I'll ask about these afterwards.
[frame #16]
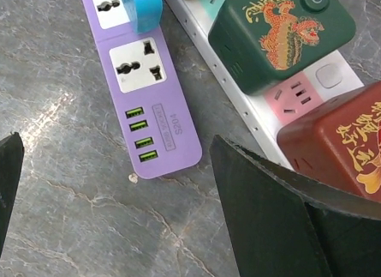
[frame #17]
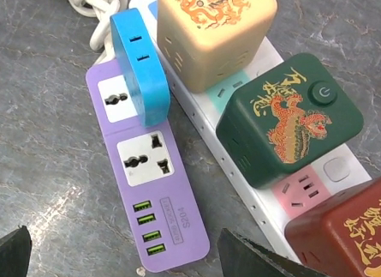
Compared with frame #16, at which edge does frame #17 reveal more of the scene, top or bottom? top
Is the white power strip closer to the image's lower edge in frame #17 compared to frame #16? yes
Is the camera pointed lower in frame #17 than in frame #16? no
